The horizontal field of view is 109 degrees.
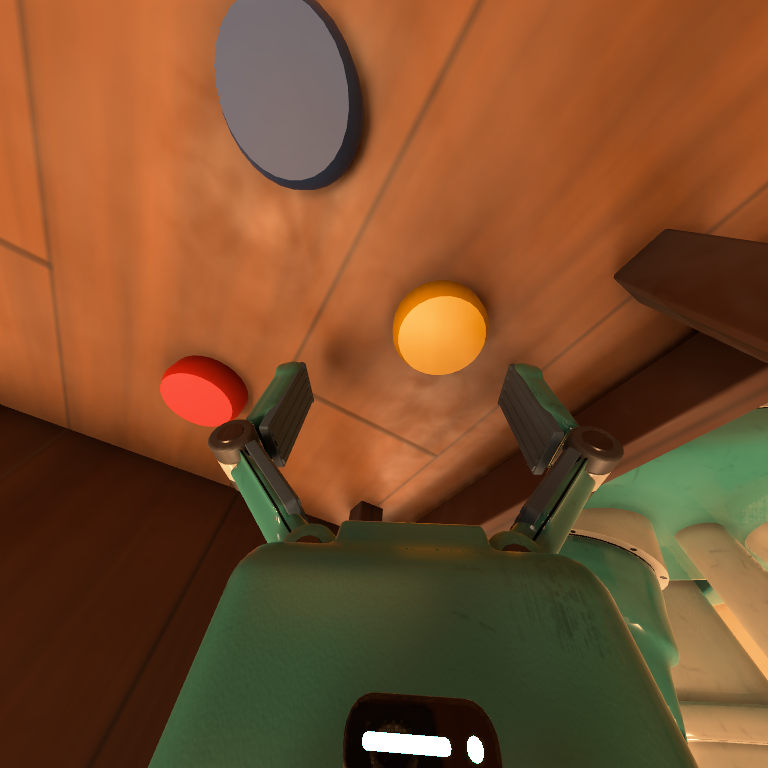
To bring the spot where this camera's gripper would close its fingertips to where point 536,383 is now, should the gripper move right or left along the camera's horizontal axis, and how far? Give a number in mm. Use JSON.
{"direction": "right", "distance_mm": 53}

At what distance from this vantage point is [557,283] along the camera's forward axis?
13.4cm

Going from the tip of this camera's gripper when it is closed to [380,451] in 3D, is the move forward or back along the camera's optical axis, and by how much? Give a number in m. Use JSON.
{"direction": "forward", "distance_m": 0.078}

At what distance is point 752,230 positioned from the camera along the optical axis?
0.117 m

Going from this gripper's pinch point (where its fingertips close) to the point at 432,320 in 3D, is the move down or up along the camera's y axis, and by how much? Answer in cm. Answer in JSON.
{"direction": "up", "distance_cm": 3.0}

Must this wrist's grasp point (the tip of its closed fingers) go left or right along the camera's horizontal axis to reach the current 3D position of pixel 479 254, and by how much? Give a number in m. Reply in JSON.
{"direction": "right", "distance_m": 0.035}

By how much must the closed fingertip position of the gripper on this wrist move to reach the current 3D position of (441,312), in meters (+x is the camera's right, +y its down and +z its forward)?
(0.017, -0.033, -0.007)

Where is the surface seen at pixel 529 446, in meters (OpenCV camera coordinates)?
(0.057, 0.025, 0.106)

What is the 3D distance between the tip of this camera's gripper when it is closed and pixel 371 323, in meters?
0.040

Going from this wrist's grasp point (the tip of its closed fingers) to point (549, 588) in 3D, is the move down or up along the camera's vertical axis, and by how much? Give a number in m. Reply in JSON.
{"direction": "down", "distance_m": 0.036}

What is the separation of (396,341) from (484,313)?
0.045 meters

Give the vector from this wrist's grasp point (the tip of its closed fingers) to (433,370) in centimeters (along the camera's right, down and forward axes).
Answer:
(1.7, -0.6, 1.2)

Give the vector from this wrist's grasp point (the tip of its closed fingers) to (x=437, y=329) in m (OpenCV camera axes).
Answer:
(0.016, -0.026, -0.002)

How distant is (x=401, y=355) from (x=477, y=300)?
0.046m

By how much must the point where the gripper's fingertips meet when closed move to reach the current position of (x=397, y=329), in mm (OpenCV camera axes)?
(-4, -27, 1)

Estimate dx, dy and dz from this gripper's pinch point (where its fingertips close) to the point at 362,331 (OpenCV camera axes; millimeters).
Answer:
(-23, -29, 19)

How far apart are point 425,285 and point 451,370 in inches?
1.84

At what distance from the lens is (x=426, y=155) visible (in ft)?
0.355

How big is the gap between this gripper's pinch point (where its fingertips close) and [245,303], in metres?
0.098

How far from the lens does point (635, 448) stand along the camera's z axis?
0.141 m
